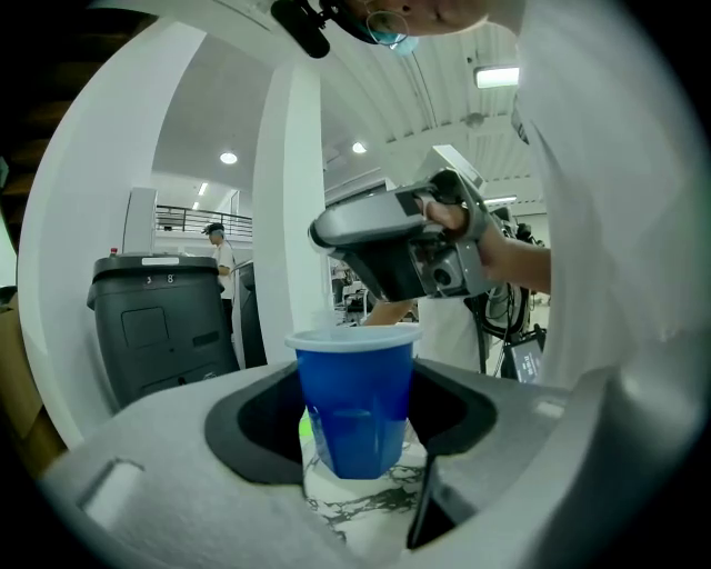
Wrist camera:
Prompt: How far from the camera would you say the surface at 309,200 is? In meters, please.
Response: 0.562 m.

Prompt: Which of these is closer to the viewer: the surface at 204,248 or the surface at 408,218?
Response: The surface at 408,218.

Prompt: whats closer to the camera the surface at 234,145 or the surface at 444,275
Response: The surface at 444,275.

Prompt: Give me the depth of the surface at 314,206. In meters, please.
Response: 0.582 m.

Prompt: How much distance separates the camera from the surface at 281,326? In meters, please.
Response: 0.533 m.

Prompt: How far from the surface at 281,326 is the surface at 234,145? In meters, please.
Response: 4.170 m.

